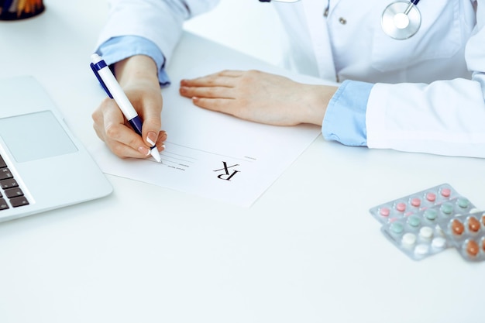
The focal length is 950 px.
Tip to tip, the white pen barrel measures about 0.064 meters.
End to end, the blister pack of pills at [422, 220] spans about 0.094 meters.
Physically, out of the blue pen at [118, 97] and the pen clip, the larger is the blue pen.
For the white paper sheet, the width is 0.170 meters.
